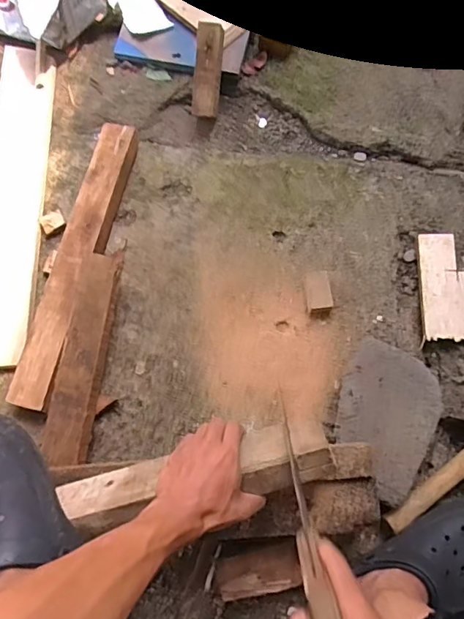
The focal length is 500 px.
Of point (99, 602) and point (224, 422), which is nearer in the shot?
point (99, 602)

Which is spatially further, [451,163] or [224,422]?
[451,163]

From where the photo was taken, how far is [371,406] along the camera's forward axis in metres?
0.68

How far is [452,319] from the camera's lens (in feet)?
2.51

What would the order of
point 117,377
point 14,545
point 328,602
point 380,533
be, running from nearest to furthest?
point 328,602
point 14,545
point 380,533
point 117,377

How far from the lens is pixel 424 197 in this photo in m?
0.85

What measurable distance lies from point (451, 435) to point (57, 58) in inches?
38.45

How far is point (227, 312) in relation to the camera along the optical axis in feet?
2.61

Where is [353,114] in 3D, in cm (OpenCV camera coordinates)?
(22.5, -36.2, 91.9)

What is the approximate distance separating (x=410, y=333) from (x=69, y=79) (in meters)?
0.79

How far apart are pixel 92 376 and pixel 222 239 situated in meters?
0.31

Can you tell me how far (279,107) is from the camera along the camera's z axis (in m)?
0.95

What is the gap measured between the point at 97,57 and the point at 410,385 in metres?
0.85

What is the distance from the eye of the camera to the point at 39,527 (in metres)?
0.49

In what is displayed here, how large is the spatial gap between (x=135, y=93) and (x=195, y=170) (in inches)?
8.82

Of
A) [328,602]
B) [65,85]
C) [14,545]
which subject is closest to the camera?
[328,602]

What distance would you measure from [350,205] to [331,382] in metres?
0.31

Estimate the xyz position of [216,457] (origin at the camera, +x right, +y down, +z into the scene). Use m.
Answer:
(-0.017, 0.159, 0.530)

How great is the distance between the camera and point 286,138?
93.6 cm

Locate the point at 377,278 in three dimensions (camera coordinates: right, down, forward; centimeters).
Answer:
(23.6, -5.1, 80.6)

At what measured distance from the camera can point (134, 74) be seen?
0.97 m

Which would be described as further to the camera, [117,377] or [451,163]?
[451,163]

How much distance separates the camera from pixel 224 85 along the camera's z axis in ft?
3.21
